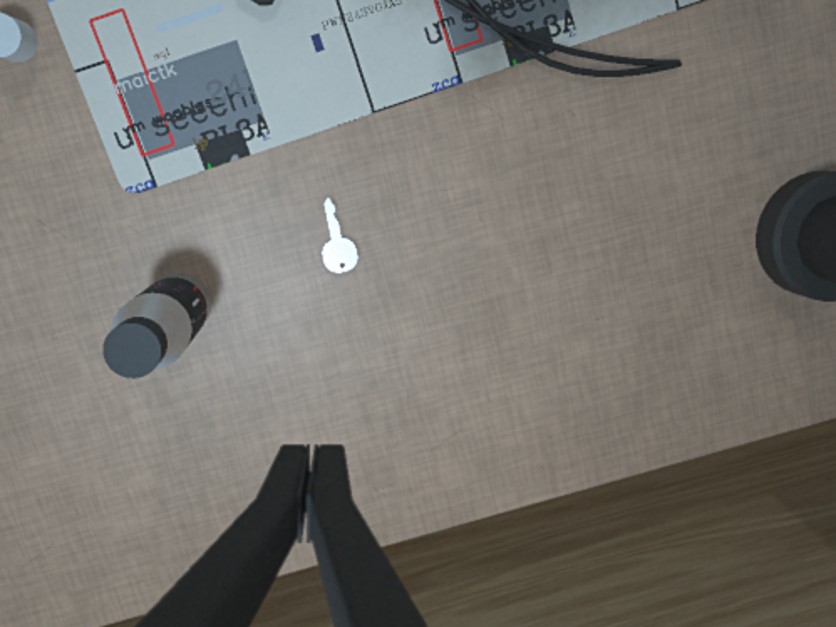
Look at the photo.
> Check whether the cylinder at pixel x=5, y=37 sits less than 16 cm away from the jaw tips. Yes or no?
No
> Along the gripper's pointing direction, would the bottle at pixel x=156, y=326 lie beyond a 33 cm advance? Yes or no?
No
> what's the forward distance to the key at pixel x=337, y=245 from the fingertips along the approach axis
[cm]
29.2 cm
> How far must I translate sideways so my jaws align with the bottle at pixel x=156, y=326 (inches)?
3.9 in to the left
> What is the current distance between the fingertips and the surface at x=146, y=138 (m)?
0.326 m
